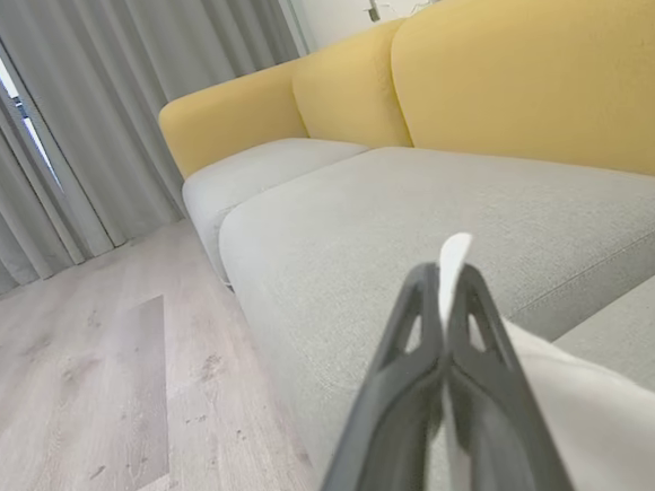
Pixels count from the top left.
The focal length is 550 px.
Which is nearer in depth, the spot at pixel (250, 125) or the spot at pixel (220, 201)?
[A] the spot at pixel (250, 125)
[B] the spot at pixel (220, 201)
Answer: [B] the spot at pixel (220, 201)
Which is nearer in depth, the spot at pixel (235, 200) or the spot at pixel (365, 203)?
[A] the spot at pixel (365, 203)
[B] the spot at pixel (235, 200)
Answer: [A] the spot at pixel (365, 203)
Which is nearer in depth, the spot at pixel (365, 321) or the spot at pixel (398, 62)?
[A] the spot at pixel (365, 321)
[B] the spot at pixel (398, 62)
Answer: [A] the spot at pixel (365, 321)
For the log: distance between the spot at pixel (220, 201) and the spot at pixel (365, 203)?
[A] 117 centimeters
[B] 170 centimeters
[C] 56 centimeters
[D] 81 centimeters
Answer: [D] 81 centimeters
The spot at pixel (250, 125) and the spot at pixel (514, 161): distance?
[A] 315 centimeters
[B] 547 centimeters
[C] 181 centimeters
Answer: [C] 181 centimeters
